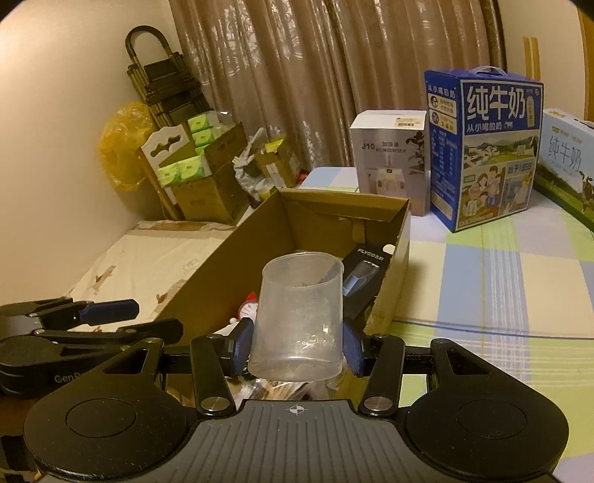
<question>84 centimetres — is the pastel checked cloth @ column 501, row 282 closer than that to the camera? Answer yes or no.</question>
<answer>Yes.</answer>
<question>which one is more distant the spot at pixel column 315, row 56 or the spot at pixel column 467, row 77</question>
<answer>The spot at pixel column 315, row 56.</answer>
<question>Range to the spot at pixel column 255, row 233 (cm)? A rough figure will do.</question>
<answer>41 centimetres.</answer>
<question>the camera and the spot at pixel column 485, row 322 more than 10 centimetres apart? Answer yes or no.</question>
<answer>Yes.</answer>
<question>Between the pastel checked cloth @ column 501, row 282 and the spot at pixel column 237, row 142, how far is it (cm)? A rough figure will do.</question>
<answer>125 centimetres.</answer>
